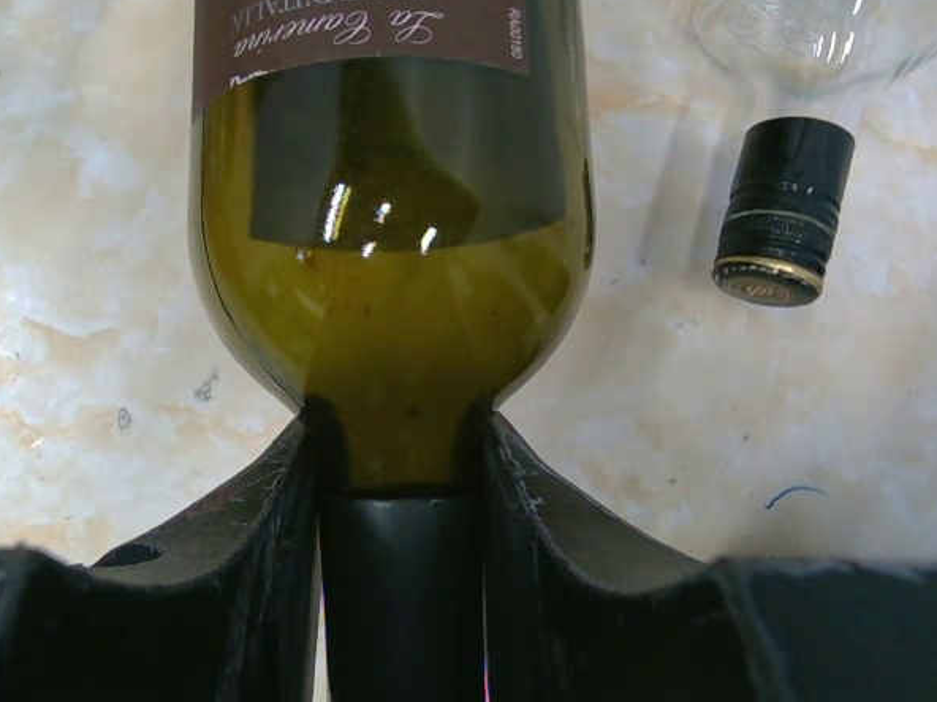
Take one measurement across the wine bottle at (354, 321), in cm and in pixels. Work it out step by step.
Physical size ≈ 6.2 cm
Endpoints: (214, 321), (569, 321)
Size in pixels = 569 - 214 = 355 px
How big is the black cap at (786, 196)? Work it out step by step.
Physical size ≈ 5.2 cm
Endpoints: (763, 303), (803, 118)
Size in pixels = sqrt((803 - 763)^2 + (303 - 118)^2) = 189 px
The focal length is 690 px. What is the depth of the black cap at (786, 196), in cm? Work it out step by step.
Distance from the camera = focal length * physical size / size in pixels = 690 * 5.2 / 189 = 19.0 cm
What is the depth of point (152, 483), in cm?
20.0
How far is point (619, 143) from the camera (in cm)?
23.0
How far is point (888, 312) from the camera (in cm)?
23.2
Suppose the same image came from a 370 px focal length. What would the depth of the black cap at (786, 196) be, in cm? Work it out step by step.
Distance from the camera = focal length * physical size / size in pixels = 370 * 5.2 / 189 = 10.2 cm
